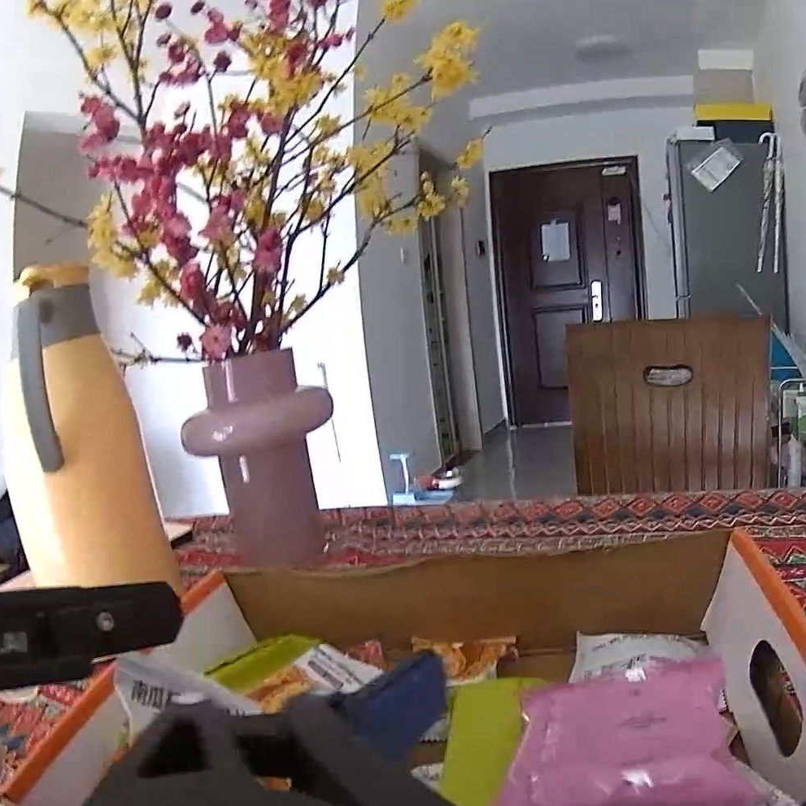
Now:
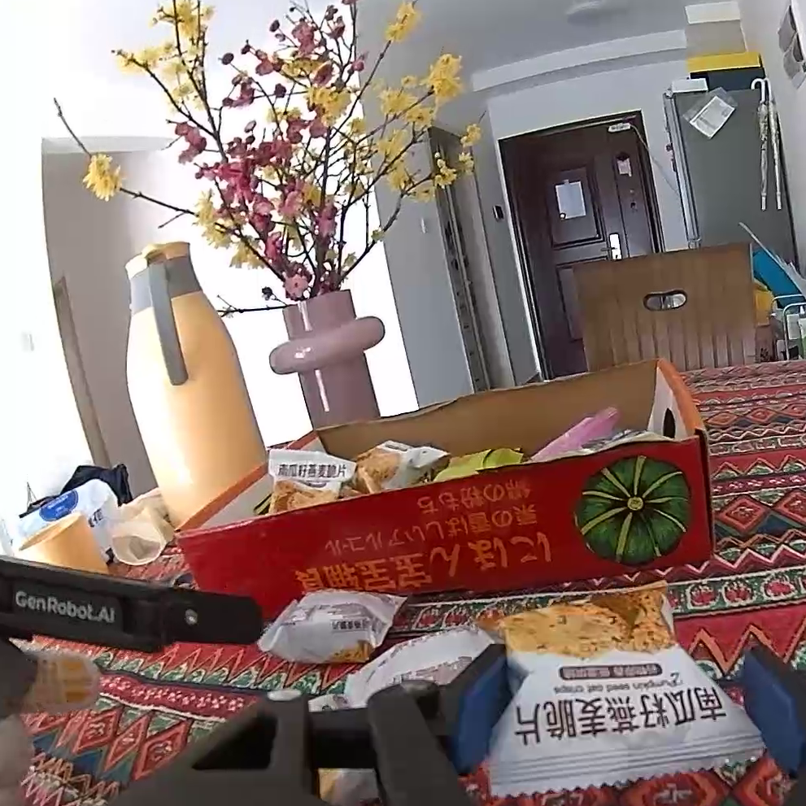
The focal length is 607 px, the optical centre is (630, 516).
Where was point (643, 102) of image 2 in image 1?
[641, 146]
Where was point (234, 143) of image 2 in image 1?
[155, 132]
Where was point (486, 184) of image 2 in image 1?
[472, 217]
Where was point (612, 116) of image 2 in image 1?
[608, 159]
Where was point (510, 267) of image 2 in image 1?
[486, 306]
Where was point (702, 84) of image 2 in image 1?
[708, 133]
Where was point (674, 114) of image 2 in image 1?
[676, 162]
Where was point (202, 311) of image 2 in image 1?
[94, 364]
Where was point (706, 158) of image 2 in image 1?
[704, 212]
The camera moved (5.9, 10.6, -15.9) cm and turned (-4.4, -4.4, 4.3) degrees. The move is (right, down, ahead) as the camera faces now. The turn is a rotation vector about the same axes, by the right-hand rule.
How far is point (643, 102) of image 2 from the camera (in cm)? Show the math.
Same point in image 1: (641, 146)
Lens distortion: too large to triangulate
Estimated depth ≈ 386.4 cm
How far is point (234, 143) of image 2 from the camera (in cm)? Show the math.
Same point in image 1: (155, 132)
Lens distortion: too large to triangulate
Estimated depth ≈ 43.7 cm
